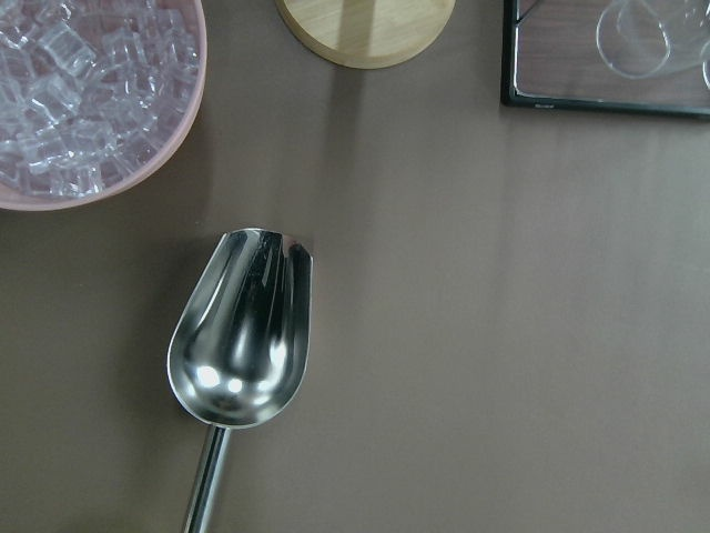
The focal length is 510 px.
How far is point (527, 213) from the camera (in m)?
0.437
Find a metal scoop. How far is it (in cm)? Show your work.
Pixel: (244, 332)
Edges: (167, 354), (284, 406)
Size in the image = √((284 - 167)² + (406 - 354)²) = 128 px
Real size ≈ 9.3 cm
Distance from the camera = focal length · real size / size in the image = 510 · 9.3 / 128 = 37.1 cm
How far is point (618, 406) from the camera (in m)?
0.447
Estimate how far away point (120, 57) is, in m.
0.359
